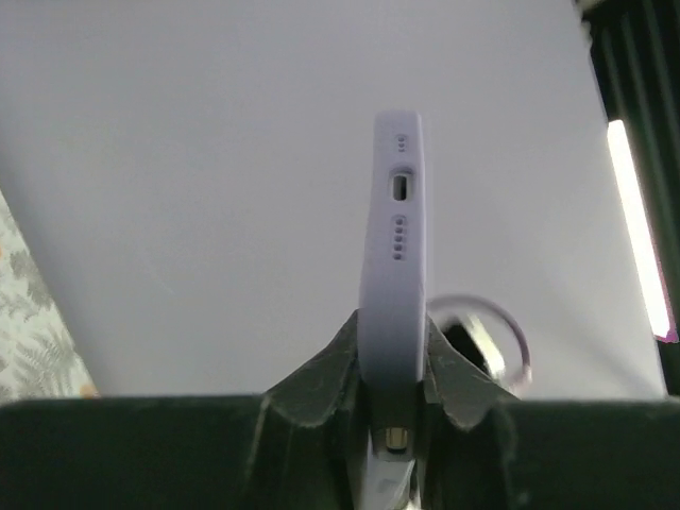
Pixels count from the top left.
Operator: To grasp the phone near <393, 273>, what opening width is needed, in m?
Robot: Approximately 0.012 metres.
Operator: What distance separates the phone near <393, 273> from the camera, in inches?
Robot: Approximately 3.6 inches.
